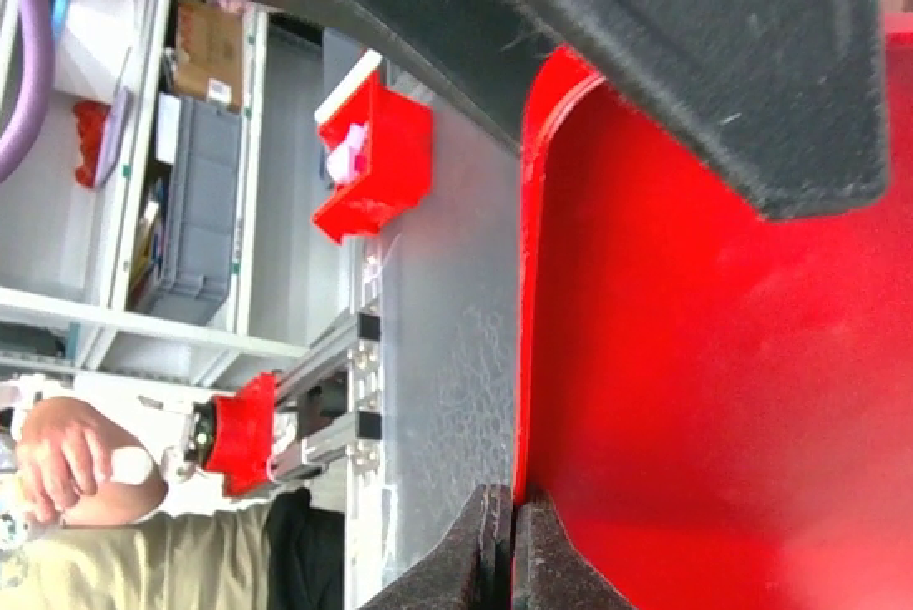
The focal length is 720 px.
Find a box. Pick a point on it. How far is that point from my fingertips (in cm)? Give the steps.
Where the fingertips would meet: pixel (518, 494), depth ≈ 14.9 cm
Box: pixel (209, 70), depth ≈ 234.7 cm
Forward = object depth − fingertip depth = 234.7 − 14.9 = 219.8 cm
Right of the fingertips ≈ -109.2 cm
Down from the fingertips ≈ -110.9 cm
Straight-line distance = √(forward² + right² + down²) = √(219.8² + (-109.2)² + (-110.9)²) = 269.3 cm
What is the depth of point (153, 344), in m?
2.15
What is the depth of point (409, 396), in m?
0.76
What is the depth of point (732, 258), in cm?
10.4
